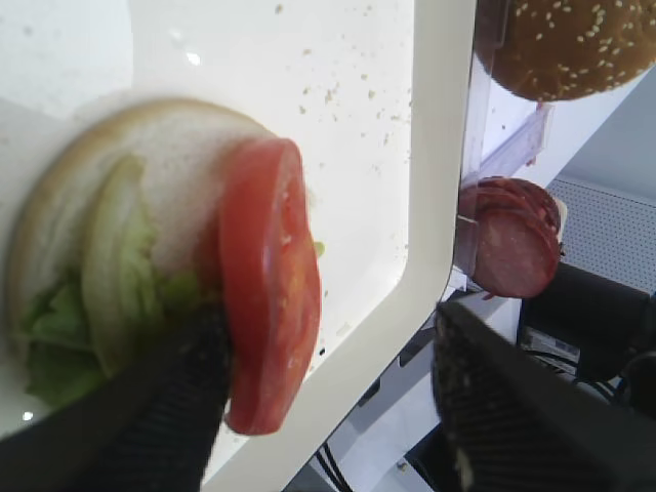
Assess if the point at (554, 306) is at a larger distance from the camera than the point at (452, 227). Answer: Yes.
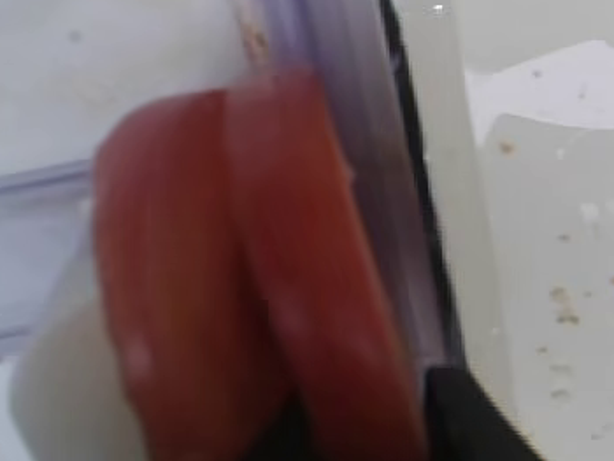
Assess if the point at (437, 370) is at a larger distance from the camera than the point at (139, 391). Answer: Yes.
